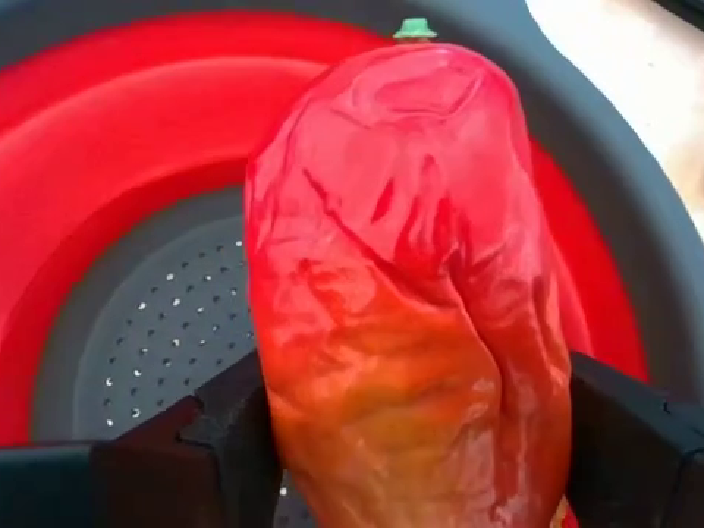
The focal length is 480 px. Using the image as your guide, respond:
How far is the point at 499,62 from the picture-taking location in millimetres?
113

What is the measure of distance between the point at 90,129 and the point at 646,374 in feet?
0.496

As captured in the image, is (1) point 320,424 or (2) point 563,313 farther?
(2) point 563,313

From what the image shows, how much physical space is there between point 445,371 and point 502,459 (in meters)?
0.018

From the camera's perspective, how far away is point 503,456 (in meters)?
0.073

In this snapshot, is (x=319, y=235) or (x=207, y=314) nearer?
(x=319, y=235)

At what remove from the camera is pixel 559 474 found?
0.077 metres

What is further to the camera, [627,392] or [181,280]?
[181,280]

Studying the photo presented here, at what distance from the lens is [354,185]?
0.073 meters

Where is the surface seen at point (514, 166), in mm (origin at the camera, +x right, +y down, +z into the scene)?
(26, -16, 76)

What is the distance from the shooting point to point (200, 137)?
142 mm

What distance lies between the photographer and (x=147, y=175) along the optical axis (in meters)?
0.143

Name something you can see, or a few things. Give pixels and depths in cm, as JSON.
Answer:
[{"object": "red bowl", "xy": [28, 206], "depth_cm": 12.8}, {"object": "large red-yellow oblong fruit", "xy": [411, 279], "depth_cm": 7.1}]

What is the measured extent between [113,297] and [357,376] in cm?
11.9

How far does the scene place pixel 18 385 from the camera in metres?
0.136

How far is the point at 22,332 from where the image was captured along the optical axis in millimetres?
135

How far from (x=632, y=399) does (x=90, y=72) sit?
0.141m

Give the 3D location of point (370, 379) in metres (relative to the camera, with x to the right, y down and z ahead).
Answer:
(0.003, 0.017, 0.070)
